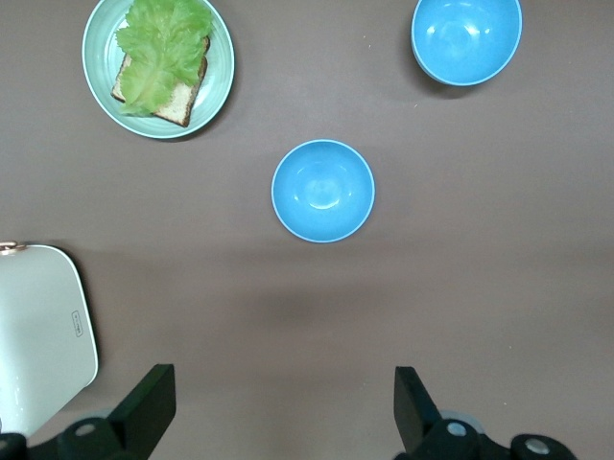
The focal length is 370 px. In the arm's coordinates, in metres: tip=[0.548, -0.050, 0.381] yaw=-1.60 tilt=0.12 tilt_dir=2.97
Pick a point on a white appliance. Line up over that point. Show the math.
White appliance: at (39, 335)
Going straight down, the gripper lands at: (306, 225)
Error right in the picture ≈ -0.332 m
Error up in the picture ≈ -0.115 m
Picture right, in the arm's axes = (cos(yaw), sin(yaw)) = (cos(-1.60), sin(-1.60)) = (-0.029, -1.000)
Picture up, in the arm's axes = (-sin(yaw), cos(yaw)) = (1.000, -0.029)
Move = error right × picture right + error up × picture up = -0.332 × (-0.029, -1.000) + (-0.115) × (1.000, -0.029) = (-0.105, 0.335) m
Target = tip + move = (0.548, -0.050) + (-0.105, 0.335) = (0.443, 0.285) m
Length of the move = √((-0.105)² + 0.335²) = 0.351 m
Lined up already (within 0.02 m)? 0.351 ≥ 0.02, so no
